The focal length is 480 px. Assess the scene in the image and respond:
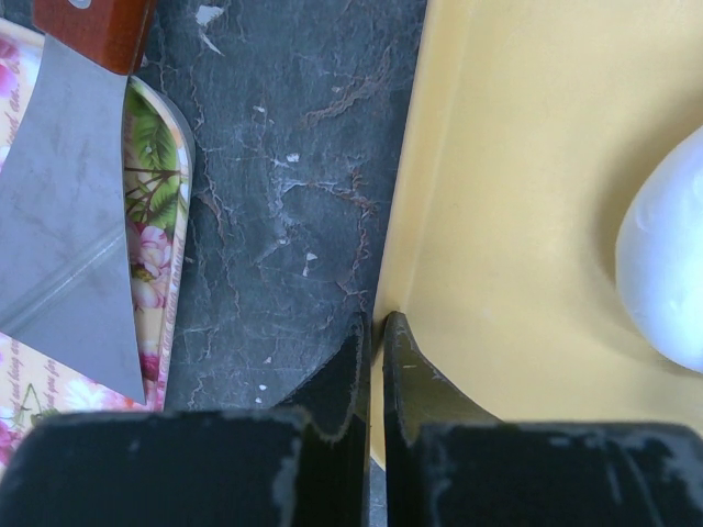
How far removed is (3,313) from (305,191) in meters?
0.128

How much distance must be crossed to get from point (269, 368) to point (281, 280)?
0.038m

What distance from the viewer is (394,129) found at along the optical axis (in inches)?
5.01

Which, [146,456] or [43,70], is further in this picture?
[43,70]

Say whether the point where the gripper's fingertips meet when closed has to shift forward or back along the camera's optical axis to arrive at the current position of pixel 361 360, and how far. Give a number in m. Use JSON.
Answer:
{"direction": "back", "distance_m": 0.045}

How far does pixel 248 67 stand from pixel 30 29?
0.064 m

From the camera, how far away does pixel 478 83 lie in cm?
11.5

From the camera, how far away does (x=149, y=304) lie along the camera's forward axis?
0.171 m

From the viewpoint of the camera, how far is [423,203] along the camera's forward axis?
130mm

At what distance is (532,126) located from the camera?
0.116 meters

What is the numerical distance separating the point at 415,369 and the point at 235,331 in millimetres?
92

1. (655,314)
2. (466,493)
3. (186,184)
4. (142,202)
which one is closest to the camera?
(466,493)

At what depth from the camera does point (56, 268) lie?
16.2 cm

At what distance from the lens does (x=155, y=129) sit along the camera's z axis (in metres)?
0.141

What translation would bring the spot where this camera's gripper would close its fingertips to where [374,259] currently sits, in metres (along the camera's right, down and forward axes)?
(-0.002, -0.020, -0.003)

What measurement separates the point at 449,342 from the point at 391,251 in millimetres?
37

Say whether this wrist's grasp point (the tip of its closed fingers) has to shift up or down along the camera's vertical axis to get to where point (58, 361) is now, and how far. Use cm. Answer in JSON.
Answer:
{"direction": "down", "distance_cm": 1.9}

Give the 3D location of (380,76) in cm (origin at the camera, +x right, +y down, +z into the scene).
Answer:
(0.8, -4.8, 12.2)

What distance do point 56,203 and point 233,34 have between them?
7.4 centimetres

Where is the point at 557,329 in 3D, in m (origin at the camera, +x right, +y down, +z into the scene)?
(0.062, 0.020, 0.138)

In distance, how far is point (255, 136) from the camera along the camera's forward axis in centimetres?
13.8

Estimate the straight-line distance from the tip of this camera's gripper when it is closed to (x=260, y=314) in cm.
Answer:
4.3

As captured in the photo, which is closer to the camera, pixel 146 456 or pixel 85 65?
pixel 146 456

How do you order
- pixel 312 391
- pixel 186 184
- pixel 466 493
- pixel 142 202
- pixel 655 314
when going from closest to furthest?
pixel 466 493, pixel 312 391, pixel 655 314, pixel 186 184, pixel 142 202

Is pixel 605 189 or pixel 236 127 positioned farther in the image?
pixel 236 127

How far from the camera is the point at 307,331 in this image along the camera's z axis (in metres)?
0.164

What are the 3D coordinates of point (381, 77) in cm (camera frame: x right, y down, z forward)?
(0.8, -4.8, 12.2)
